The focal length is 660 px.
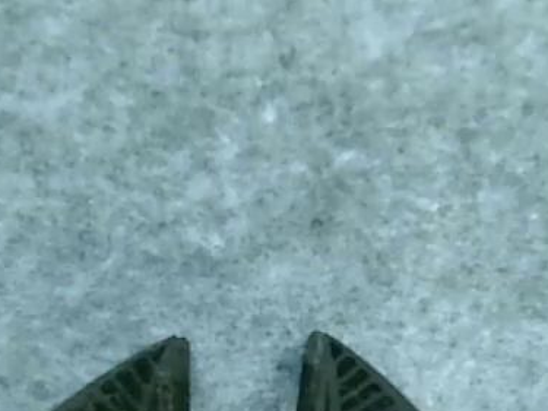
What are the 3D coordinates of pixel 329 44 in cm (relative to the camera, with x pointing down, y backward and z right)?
(-2.8, -11.9, 1.0)

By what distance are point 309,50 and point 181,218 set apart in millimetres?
37

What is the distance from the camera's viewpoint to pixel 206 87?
4.58 inches

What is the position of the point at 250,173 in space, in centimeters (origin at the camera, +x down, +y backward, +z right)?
(-0.6, -11.8, -0.4)

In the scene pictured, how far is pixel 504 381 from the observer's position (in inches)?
5.12

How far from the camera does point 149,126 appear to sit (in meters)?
0.115

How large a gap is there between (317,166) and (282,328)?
0.031 m

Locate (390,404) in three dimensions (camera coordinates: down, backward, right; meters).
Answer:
(0.031, -0.102, 0.018)

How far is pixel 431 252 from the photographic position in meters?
0.125

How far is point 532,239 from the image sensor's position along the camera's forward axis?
0.418 ft

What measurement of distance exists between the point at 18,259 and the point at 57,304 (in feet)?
0.035

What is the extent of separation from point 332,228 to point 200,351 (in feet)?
0.109

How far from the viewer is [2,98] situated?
0.111 meters

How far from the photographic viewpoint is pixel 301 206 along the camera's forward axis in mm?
120

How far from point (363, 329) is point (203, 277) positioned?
0.032 metres

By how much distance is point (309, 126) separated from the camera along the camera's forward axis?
0.391ft

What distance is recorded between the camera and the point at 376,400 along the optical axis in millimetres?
102

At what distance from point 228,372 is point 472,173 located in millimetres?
58
